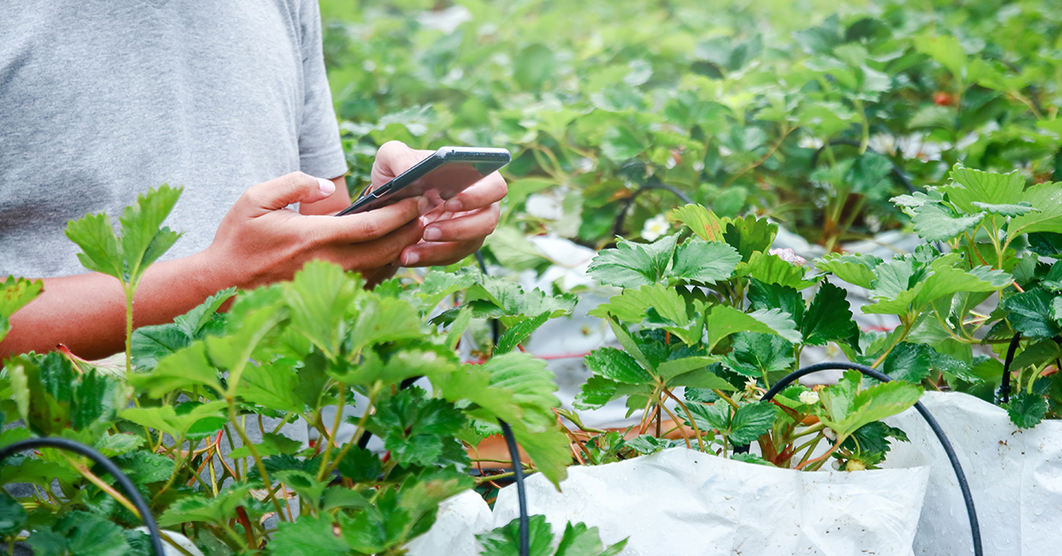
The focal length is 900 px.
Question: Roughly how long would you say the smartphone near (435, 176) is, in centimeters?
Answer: 13.8 centimeters

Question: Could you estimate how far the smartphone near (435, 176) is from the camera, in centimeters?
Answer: 68.7 centimeters

